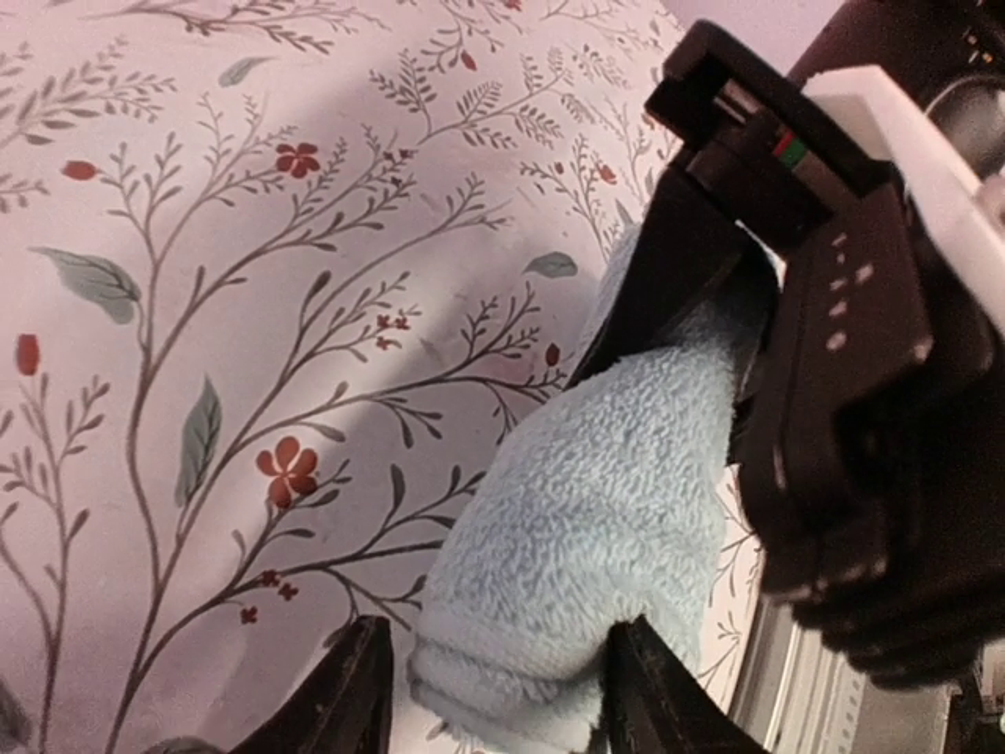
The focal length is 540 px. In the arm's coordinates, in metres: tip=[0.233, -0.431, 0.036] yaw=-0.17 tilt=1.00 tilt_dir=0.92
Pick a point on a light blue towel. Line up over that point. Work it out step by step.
Light blue towel: at (588, 533)
Going straight down, the gripper lands at: (499, 640)
Offset right in the image ≈ 0.004 m
Offset up in the image ≈ 0.020 m
Image right, in the arm's axes = (cos(yaw), sin(yaw)) = (cos(-0.17), sin(-0.17)) = (0.986, -0.169)
Image up, in the arm's axes = (-sin(yaw), cos(yaw)) = (0.169, 0.986)
Move = offset right · image right + offset up · image up = 0.004 · (0.986, -0.169) + 0.020 · (0.169, 0.986) = (0.007, 0.019) m
New position = tip + move = (0.233, -0.431) + (0.007, 0.019) = (0.240, -0.412) m
Length of the move = √(0.007² + 0.019²) = 0.02025 m
Lined up before moving (within 0.02 m)? 0.02025 ≥ 0.02, so no
